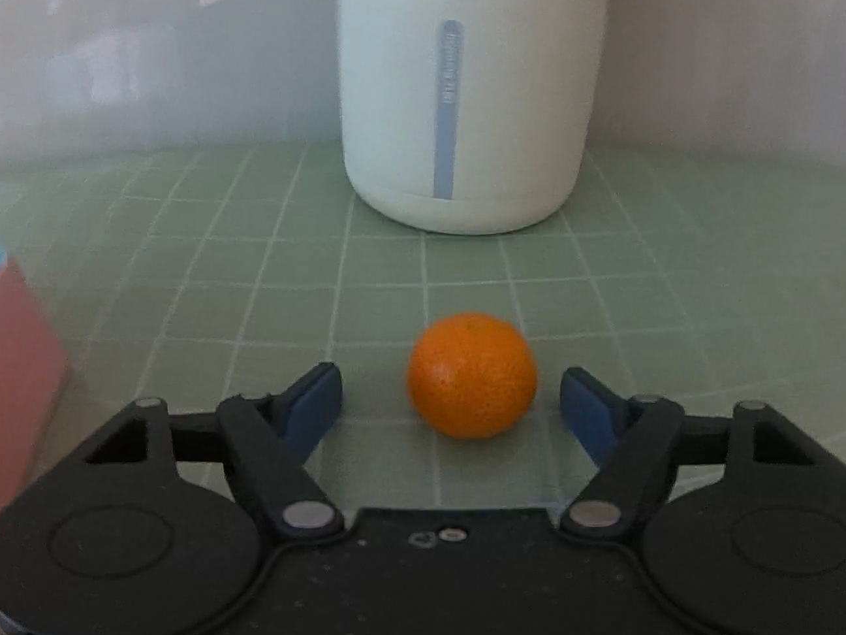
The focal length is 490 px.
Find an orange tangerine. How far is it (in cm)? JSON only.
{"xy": [471, 374], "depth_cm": 13.6}
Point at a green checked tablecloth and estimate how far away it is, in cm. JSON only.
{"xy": [692, 312], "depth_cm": 19.7}
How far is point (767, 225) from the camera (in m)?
0.257
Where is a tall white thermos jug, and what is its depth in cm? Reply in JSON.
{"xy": [475, 32], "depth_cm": 18.5}
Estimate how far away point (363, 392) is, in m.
0.161
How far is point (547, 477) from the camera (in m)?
0.138
